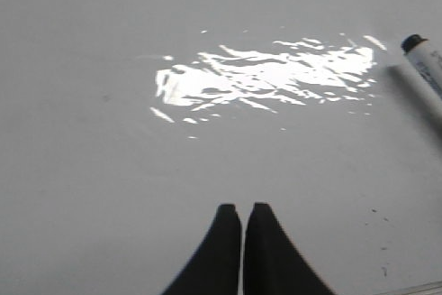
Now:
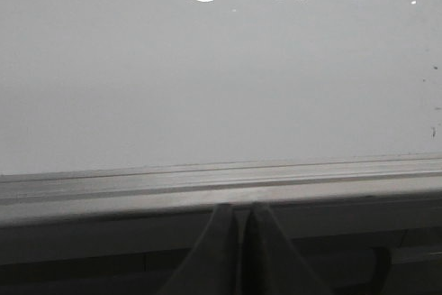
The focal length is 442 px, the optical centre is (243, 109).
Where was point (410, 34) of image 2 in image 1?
[346, 184]
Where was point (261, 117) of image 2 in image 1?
hidden
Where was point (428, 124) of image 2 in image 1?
[378, 265]
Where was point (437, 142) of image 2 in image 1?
[390, 282]
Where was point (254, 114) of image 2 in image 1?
hidden
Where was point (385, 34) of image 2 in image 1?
[325, 187]
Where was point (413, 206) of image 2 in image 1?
out of view
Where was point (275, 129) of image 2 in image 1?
hidden
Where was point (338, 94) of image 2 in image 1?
hidden
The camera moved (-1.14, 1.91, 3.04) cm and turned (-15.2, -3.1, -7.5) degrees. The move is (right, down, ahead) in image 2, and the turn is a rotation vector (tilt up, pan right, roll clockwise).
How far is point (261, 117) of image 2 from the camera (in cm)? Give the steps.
In image 1: hidden, so can't triangulate
Estimated depth ~ 19.1 cm
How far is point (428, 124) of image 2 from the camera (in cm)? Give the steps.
In image 1: (378, 265)
Lens distortion: small
With the camera's turn undone = (378, 265) rotated by (15.2, 3.1, 7.5) degrees = (382, 160)
Parallax in x = 382 - 428 = -46 px
Pixels from centre = 382 - 243 = 139 px
Depth = (focal length * move right - pixels from centre * move ahead) / parallax = (442 * (-1.14) - 139 * 3.04) / (-46) = (-503.88 - 422.56) / (-46) = -926.44 / (-46) = 20.1 cm
